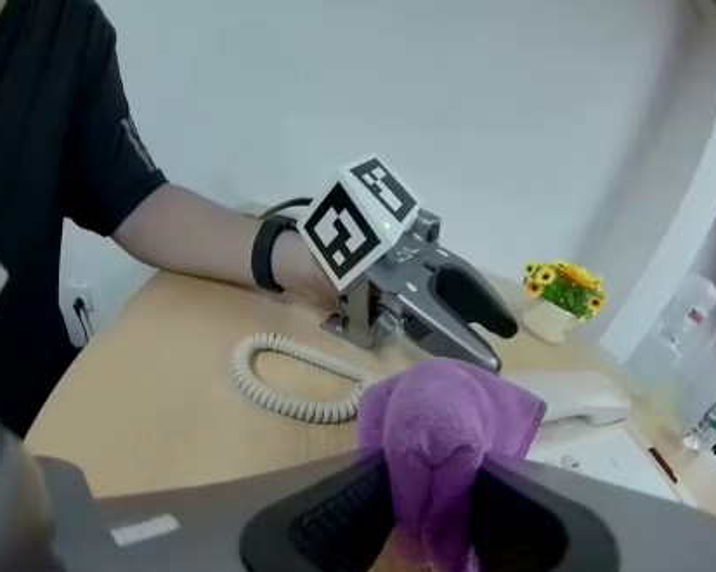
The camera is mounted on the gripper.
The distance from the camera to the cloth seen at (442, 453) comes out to 2.9 inches.
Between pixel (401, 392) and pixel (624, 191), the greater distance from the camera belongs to pixel (624, 191).
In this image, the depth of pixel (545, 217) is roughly 31.8 inches.
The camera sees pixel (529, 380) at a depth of 5.9 inches.
